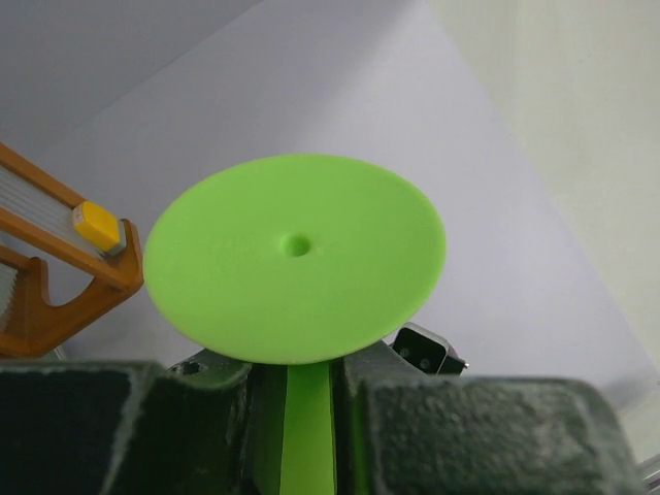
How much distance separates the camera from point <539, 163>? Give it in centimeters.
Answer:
The depth is 73.9 centimeters.
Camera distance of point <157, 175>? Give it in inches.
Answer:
The depth is 29.1 inches.
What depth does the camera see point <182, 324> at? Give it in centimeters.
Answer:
Estimated at 8.6 centimeters.
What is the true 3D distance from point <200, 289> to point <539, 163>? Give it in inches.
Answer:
Straight line: 31.0 inches.
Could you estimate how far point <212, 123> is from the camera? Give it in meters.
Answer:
Close to 0.736 meters.
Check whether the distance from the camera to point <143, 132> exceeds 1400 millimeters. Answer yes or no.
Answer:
No.
